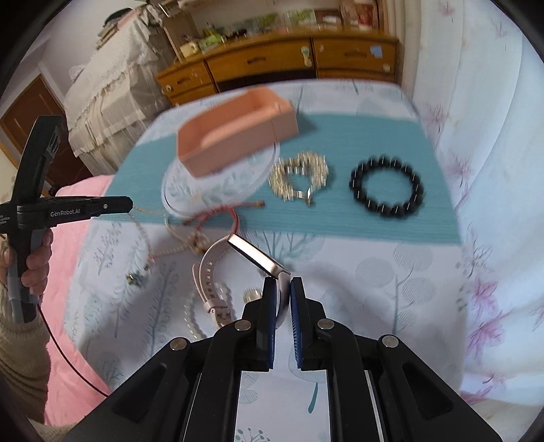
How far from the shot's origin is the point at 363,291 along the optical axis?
17.3 cm

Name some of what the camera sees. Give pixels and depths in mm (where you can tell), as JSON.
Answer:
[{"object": "white pearl bracelet", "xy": [194, 316]}, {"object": "pink watch", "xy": [232, 265], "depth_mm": 212}]

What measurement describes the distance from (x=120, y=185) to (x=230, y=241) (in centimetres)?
41.2

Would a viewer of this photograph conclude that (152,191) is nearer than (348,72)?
Yes

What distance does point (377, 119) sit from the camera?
0.28m

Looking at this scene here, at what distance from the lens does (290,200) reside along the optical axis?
23.4 cm

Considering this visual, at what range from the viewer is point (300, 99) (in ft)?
1.13

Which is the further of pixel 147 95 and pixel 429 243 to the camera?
pixel 147 95

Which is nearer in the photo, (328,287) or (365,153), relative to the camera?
(328,287)

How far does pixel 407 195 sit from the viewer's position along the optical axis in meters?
0.21

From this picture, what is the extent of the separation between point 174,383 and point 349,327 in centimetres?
15.1

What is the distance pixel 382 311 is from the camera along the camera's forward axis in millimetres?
160

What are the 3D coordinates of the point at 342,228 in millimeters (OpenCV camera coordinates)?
(63, -6, 206)

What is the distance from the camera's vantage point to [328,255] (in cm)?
19.6

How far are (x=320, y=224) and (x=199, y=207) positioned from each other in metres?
0.16

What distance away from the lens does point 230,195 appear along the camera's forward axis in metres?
0.26

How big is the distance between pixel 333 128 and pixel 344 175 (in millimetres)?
102

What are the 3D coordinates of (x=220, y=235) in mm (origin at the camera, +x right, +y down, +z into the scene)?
(-69, 2, 232)
